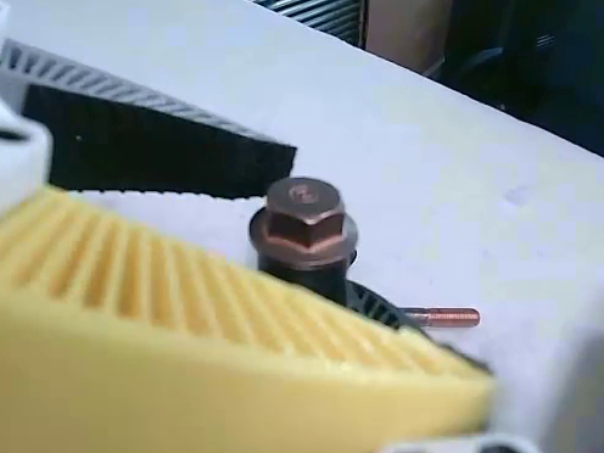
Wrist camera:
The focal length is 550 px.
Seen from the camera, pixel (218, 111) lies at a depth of 42.4 centimetres.
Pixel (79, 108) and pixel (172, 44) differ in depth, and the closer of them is pixel (79, 108).
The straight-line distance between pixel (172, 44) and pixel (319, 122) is 17.4 centimetres.
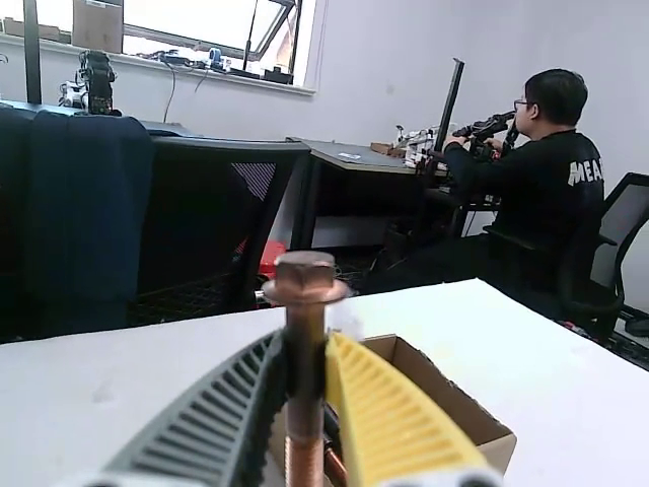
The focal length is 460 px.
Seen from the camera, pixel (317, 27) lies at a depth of 212.7 centimetres.
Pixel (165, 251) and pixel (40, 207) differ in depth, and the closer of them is pixel (40, 207).
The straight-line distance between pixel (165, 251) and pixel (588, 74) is 234.8 centimetres.
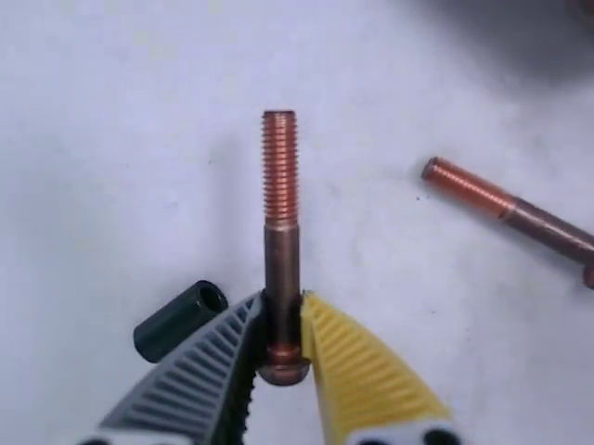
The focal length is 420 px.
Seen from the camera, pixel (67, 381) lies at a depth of 16.9 centimetres.
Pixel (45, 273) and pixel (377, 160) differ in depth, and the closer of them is pixel (377, 160).
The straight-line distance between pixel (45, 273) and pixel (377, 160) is 12.3 centimetres.
